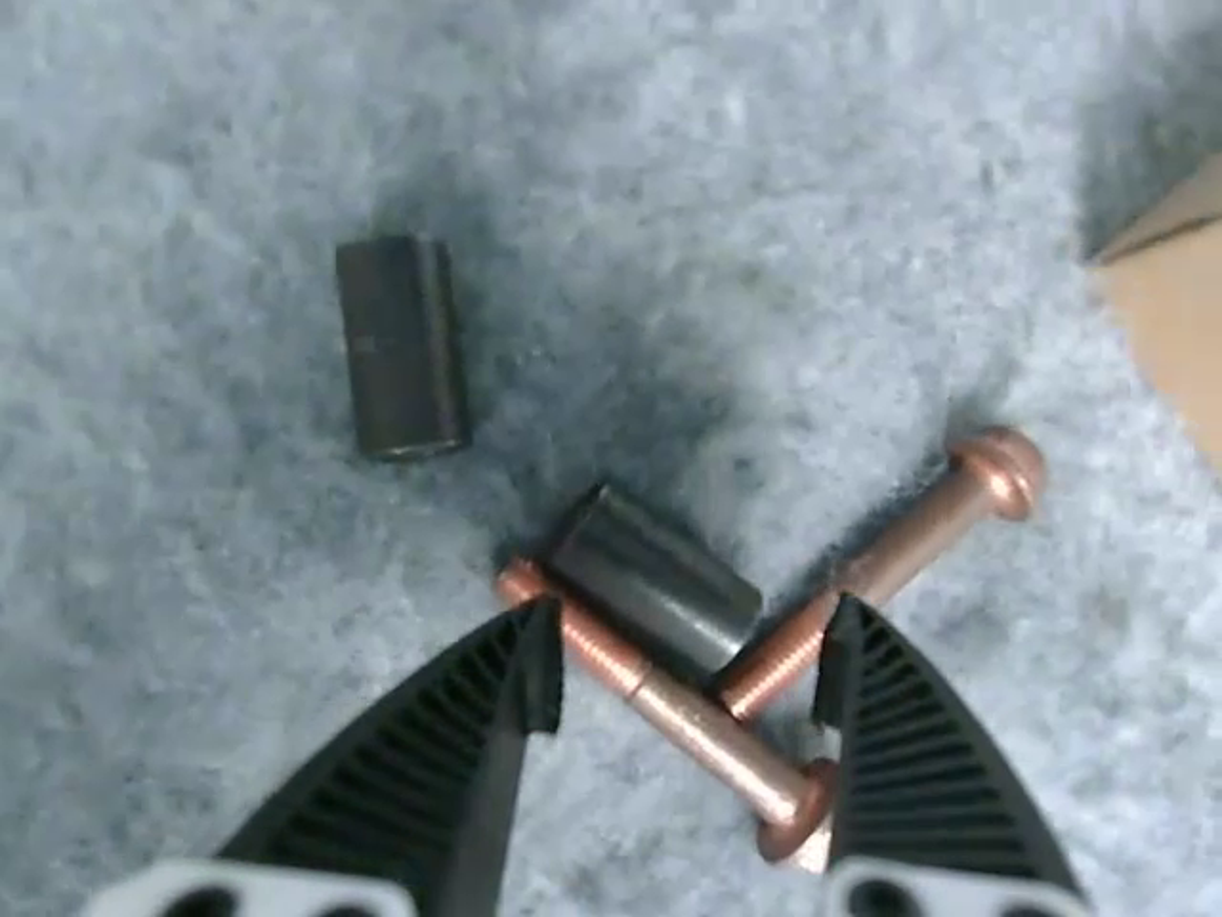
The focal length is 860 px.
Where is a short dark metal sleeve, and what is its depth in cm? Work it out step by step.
Position in the image: (396, 291)
Endpoints: (390, 237), (416, 459)
Apparent size = sqrt((416 - 390)**2 + (459 - 237)**2) = 224 px
True size ~ 3.6 cm
Distance = focal length * true size / apparent size = 860 * 3.6 / 224 = 13.8 cm
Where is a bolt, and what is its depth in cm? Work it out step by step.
Position in the image: (995, 478)
Endpoints: (730, 671), (1036, 446)
Apparent size = sqrt((1036 - 730)**2 + (671 - 446)**2) = 380 px
True size ~ 7.4 cm
Distance = focal length * true size / apparent size = 860 * 7.4 / 380 = 16.7 cm
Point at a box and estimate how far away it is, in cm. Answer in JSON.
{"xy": [1159, 268], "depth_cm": 17.0}
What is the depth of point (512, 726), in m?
0.109
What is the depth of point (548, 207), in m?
0.160
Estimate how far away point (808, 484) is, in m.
0.170
